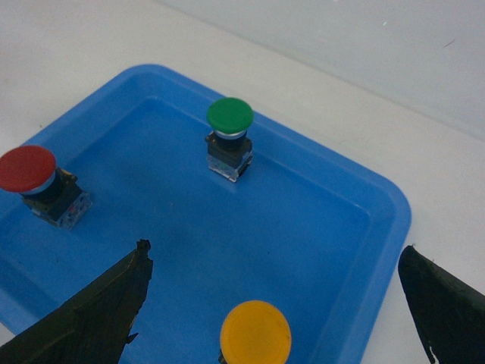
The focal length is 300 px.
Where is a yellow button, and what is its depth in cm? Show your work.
Pixel: (255, 333)
Edge pixels: (220, 332), (290, 332)
Size in the image = 290 − 220 = 70 px
Real size ≈ 3.6 cm
Distance from the camera = focal length × real size / size in the image = 300 × 3.6 / 70 = 15.4 cm
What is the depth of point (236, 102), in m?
0.247
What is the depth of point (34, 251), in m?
0.248
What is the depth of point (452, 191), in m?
0.310
